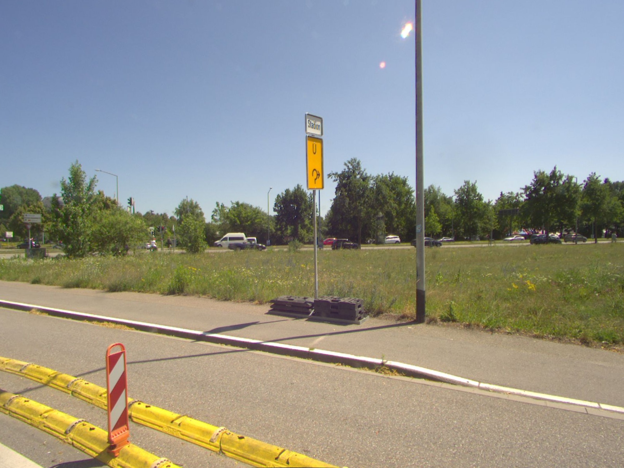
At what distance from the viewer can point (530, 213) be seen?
55694 mm

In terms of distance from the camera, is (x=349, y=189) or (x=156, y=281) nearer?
(x=156, y=281)

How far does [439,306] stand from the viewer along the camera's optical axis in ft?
22.1

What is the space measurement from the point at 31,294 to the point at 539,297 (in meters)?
12.8

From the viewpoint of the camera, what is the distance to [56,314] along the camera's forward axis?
7929 millimetres

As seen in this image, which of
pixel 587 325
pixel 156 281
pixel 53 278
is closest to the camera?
pixel 587 325

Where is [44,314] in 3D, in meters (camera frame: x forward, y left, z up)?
(8.00, 5.82, -1.68)

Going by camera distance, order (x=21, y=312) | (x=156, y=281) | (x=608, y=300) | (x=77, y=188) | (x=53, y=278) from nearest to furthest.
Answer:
(x=608, y=300) < (x=21, y=312) < (x=156, y=281) < (x=53, y=278) < (x=77, y=188)

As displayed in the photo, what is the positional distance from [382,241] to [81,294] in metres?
54.5

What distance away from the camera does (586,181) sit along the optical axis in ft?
197

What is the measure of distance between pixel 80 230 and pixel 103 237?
1.45 m

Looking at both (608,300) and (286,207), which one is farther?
(286,207)

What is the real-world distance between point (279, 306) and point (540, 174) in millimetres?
61391

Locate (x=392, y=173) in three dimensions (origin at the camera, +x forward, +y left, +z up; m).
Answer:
(74.92, -15.35, 11.21)

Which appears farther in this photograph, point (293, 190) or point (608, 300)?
point (293, 190)

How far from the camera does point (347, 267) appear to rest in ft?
63.2

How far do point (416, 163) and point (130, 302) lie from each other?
6.99 meters

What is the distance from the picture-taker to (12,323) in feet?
23.2

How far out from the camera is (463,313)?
6957mm

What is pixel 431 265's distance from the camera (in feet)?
65.1

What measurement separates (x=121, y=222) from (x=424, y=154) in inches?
936

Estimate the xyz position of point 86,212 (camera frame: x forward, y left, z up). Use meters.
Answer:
(24.58, 14.94, 1.36)

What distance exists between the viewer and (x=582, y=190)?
196 ft
